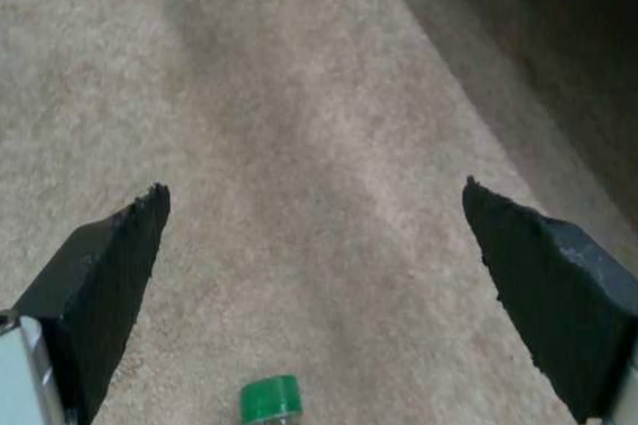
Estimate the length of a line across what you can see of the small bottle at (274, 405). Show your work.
True span ~ 3.8 cm
Edges: (240, 405), (301, 405)
Span in the image = 301 - 240 = 61 px
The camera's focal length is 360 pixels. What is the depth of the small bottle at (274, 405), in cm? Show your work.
Depth = focal length * true span / span in the image = 360 * 3.8 / 61 = 22.4 cm
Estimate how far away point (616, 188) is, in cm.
48.5
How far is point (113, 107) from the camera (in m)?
0.321
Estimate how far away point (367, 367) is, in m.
0.299
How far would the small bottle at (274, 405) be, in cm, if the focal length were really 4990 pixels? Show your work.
Depth = focal length * true span / span in the image = 4990 * 3.8 / 61 = 310.9 cm
